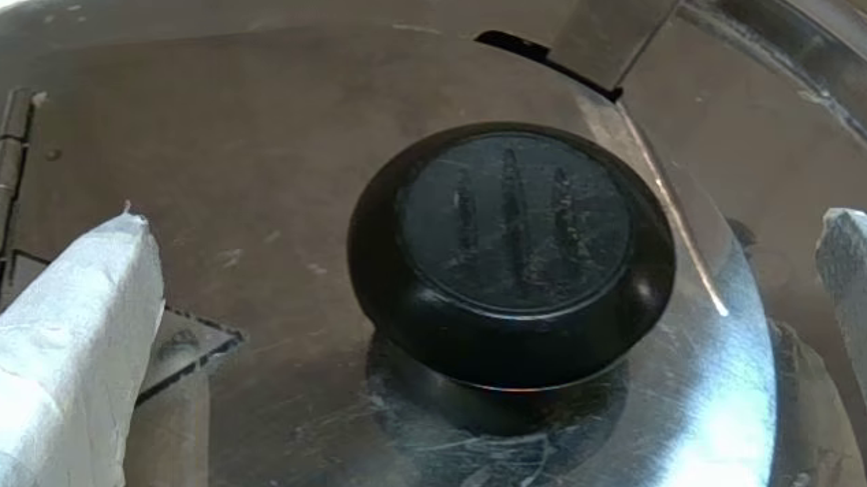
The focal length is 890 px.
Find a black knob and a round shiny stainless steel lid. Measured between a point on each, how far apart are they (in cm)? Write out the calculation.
Black knob: at (508, 231), depth ≈ 11.6 cm
Round shiny stainless steel lid: at (149, 19), depth ≈ 17.5 cm
Offset in the image plane ≈ 7.9 cm
Depth offset = 17.5 − 11.6 = 5.9 cm
Straight-line distance = √(offset in the image plane² + depth offset²) = √(7.9² + 5.9²) = 9.9 cm
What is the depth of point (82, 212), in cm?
14.7
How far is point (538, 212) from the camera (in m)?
0.117
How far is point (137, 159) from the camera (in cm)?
15.3
